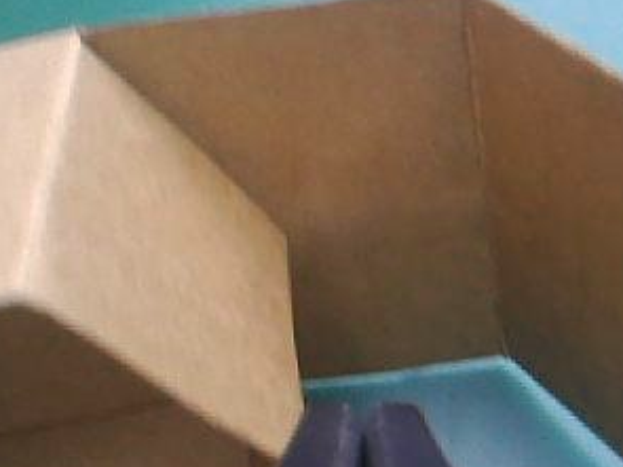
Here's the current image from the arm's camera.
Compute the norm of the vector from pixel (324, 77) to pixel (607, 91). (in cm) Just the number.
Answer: 7.9
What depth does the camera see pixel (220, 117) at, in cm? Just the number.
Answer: 30.0
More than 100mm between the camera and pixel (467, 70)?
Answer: yes
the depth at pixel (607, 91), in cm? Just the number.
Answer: 25.2
